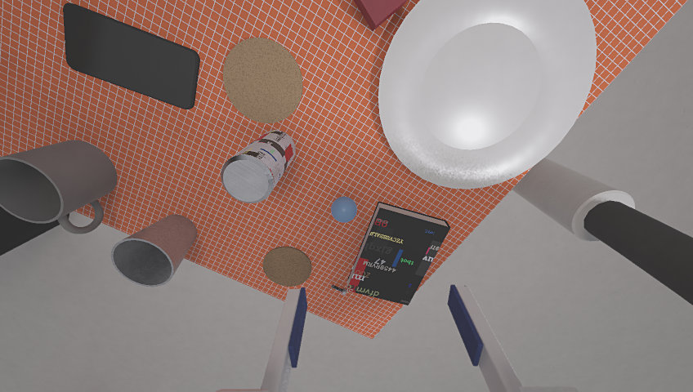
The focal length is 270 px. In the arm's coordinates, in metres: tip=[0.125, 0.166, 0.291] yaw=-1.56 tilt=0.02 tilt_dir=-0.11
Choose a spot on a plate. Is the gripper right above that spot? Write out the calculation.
Plate: at (484, 86)
Where the gripper would land: (358, 144)
Offset right in the picture ≈ 0.166 m
Offset up in the picture ≈ 0.073 m
Picture right, in the arm's axes = (cos(yaw), sin(yaw)) = (cos(-1.56), sin(-1.56)) = (0.011, -1.000)
Picture up, in the arm's axes = (-sin(yaw), cos(yaw)) = (1.000, 0.011)
Move = offset right * picture right + offset up * picture up = 0.166 * (0.011, -1.000) + 0.073 * (1.000, 0.011) = (0.075, -0.165) m
Target = tip + move = (0.125, 0.166) + (0.075, -0.165) = (0.200, 0.001) m
Distance to move = sqrt(0.075^2 + (-0.165)^2) = 0.181 m
Lined up (within 0.02 m)? 0.181 >= 0.02, so no
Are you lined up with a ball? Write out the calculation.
Ball: at (343, 209)
Where the gripper would land: (358, 144)
Offset right in the picture ≈ -0.024 m
Offset up in the picture ≈ -0.085 m
Picture right, in the arm's axes = (cos(yaw), sin(yaw)) = (cos(-1.56), sin(-1.56)) = (0.011, -1.000)
Picture up, in the arm's axes = (-sin(yaw), cos(yaw)) = (1.000, 0.011)
Move = offset right * picture right + offset up * picture up = -0.024 * (0.011, -1.000) + (-0.085) * (1.000, 0.011) = (-0.085, 0.023) m
Target = tip + move = (0.125, 0.166) + (-0.085, 0.023) = (0.040, 0.189) m
Distance to move = sqrt((-0.085)^2 + 0.023^2) = 0.088 m
Lined up (within 0.02 m)? 0.088 >= 0.02, so no
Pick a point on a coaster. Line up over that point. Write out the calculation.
Coaster: at (263, 80)
Where the gripper would land: (358, 144)
Offset right in the picture ≈ -0.123 m
Offset up in the picture ≈ 0.089 m
Picture right, in the arm's axes = (cos(yaw), sin(yaw)) = (cos(-1.56), sin(-1.56)) = (0.011, -1.000)
Picture up, in the arm's axes = (-sin(yaw), cos(yaw)) = (1.000, 0.011)
Move = offset right * picture right + offset up * picture up = -0.123 * (0.011, -1.000) + 0.089 * (1.000, 0.011) = (0.088, 0.124) m
Target = tip + move = (0.125, 0.166) + (0.088, 0.124) = (0.213, 0.290) m
Distance to move = sqrt(0.088^2 + 0.124^2) = 0.152 m
Lined up before the move (within 0.02 m)? 0.152 >= 0.02, so no
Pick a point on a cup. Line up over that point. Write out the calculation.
Cup: at (148, 258)
Where the gripper would land: (358, 144)
Offset right in the picture ≈ -0.327 m
Offset up in the picture ≈ -0.154 m
Picture right, in the arm's axes = (cos(yaw), sin(yaw)) = (cos(-1.56), sin(-1.56)) = (0.011, -1.000)
Picture up, in the arm's axes = (-sin(yaw), cos(yaw)) = (1.000, 0.011)
Move = offset right * picture right + offset up * picture up = -0.327 * (0.011, -1.000) + (-0.154) * (1.000, 0.011) = (-0.158, 0.325) m
Target = tip + move = (0.125, 0.166) + (-0.158, 0.325) = (-0.033, 0.491) m
Distance to move = sqrt((-0.158)^2 + 0.325^2) = 0.361 m
Lined up before the move (within 0.02 m)? 0.361 >= 0.02, so no
